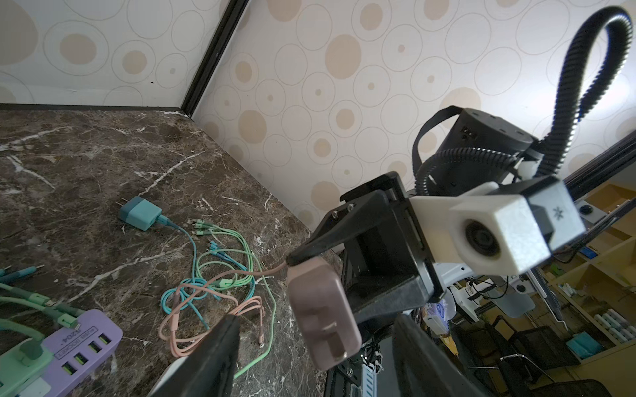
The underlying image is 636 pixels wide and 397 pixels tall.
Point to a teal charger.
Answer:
[141, 214]

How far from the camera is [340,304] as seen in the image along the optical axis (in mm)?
109

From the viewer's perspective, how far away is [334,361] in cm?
11.2

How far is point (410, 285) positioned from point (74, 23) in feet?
2.16

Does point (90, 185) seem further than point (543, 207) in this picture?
Yes

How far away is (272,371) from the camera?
0.37 metres

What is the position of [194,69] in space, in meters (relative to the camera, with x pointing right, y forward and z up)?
(-0.376, 0.695, 0.377)

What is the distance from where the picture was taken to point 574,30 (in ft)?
1.72

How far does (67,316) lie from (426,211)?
0.36 meters

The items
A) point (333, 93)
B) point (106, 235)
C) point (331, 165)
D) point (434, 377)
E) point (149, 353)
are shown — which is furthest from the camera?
point (331, 165)

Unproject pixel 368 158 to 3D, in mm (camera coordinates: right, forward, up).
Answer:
(173, 713, 120)

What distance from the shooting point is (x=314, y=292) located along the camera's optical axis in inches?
4.29

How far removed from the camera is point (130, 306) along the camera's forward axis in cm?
30.1

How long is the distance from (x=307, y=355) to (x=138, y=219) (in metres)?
0.38

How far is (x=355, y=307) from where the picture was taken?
0.477 ft

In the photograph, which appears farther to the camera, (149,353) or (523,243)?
(149,353)

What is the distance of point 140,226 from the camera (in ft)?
1.22

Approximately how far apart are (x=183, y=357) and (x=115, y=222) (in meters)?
0.23
